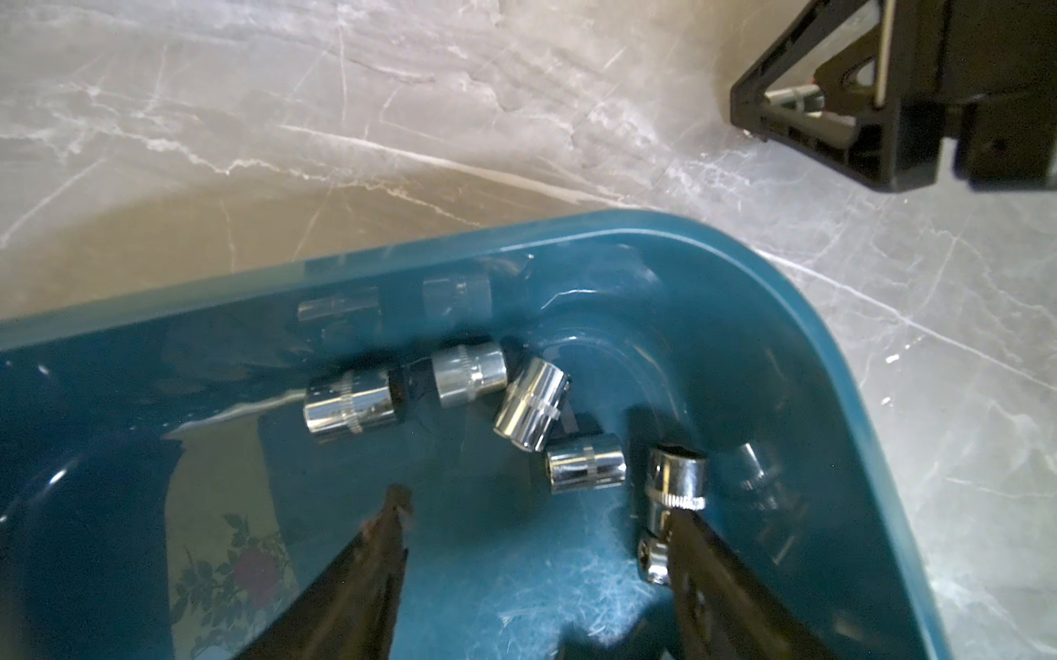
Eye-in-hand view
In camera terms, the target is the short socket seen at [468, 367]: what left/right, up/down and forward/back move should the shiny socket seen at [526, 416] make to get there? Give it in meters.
0.018 to the left, then 0.015 up, then 0.001 back
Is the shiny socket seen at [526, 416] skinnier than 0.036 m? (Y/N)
Y
